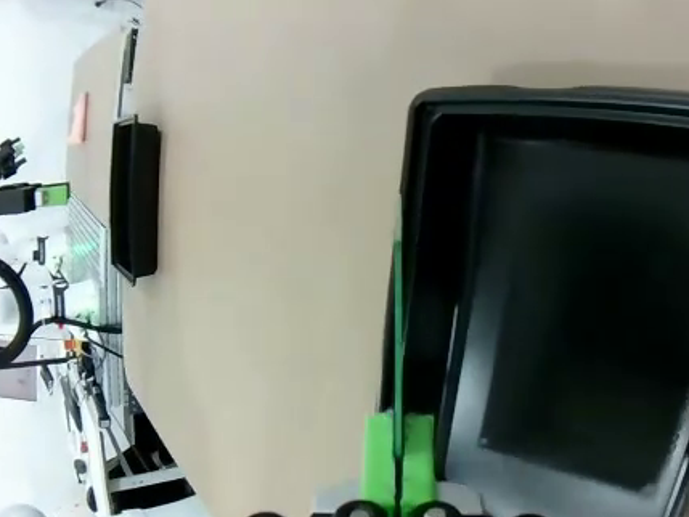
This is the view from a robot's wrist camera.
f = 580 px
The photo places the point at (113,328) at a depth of 167 cm.
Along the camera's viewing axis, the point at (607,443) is 18 cm out.
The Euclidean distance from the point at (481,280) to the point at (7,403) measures 319 cm.
